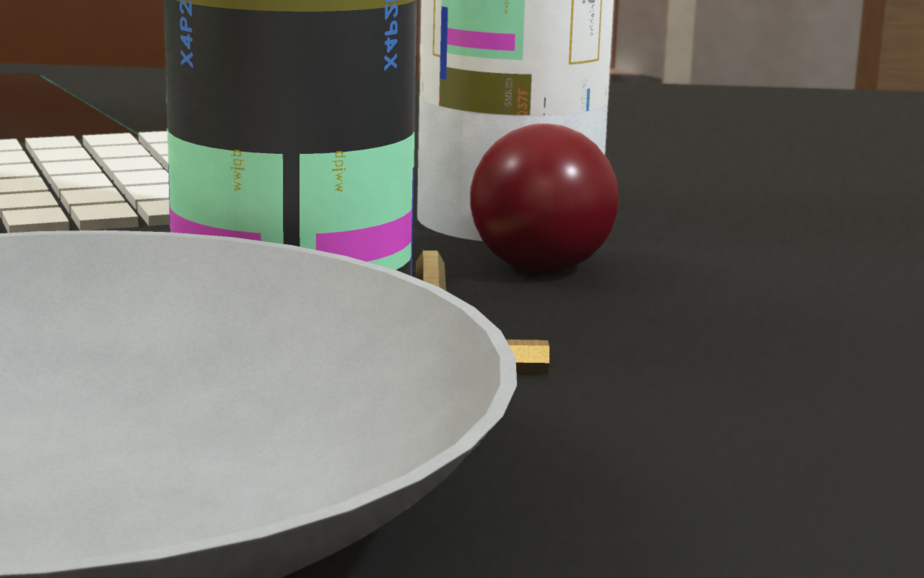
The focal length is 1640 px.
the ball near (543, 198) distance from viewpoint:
17.7 in
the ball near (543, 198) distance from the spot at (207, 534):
7.2 in
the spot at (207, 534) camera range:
11.7 in
